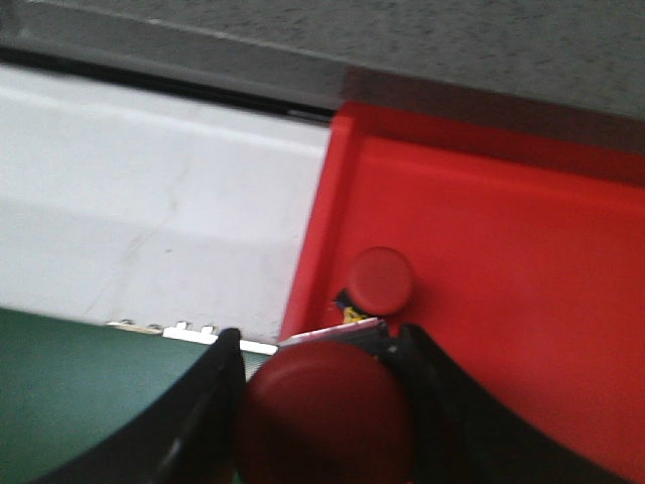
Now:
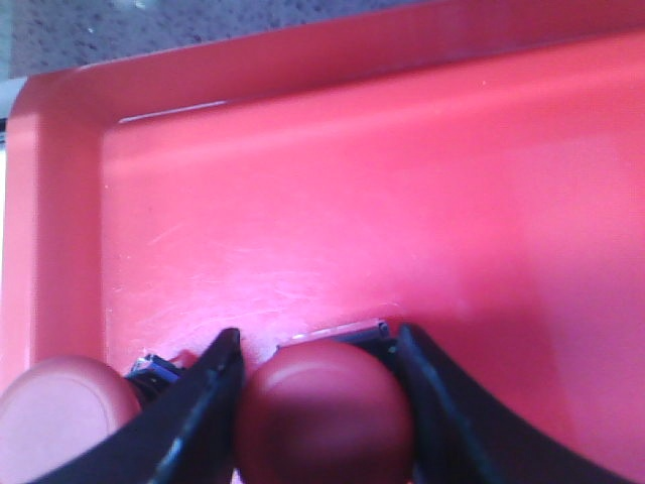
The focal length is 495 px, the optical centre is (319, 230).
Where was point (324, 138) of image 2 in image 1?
[485, 183]
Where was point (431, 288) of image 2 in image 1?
[521, 286]
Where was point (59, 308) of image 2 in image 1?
[331, 222]
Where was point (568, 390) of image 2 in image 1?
[577, 362]
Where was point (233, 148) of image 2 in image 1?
[432, 170]
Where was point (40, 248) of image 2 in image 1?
[333, 188]
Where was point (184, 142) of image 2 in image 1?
[405, 156]
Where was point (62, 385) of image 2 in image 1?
[389, 255]
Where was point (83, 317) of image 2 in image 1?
[335, 231]
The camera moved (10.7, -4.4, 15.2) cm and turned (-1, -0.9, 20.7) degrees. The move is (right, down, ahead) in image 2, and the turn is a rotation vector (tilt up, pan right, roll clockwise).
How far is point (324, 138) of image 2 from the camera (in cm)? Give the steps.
In image 1: (485, 183)
Lens distortion: small
With the camera's turn undone = (485, 183) rotated by (1, 0.9, -20.7) degrees = (465, 117)
Parallax in x = 465 - 324 = 141 px
Pixels from centre = 465 - 319 = 146 px
Depth = (focal length * move right - pixels from centre * move ahead) / parallax = (495 * 10.7 - 146 * 15.2) / 141 = (5296.5 - 2219.2) / 141 = 3077.3 / 141 = 21.8 cm
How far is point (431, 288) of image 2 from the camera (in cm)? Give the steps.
In image 1: (521, 286)
Lens distortion: small
With the camera's turn undone = (521, 286) rotated by (1, 0.9, -20.7) degrees = (535, 201)
Parallax in x = 535 - 431 = 104 px
Pixels from centre = 535 - 319 = 216 px
Depth = (focal length * move right - pixels from centre * move ahead) / parallax = (495 * 10.7 - 216 * 15.2) / 104 = (5296.5 - 3283.2) / 104 = 2013.3 / 104 = 19.4 cm
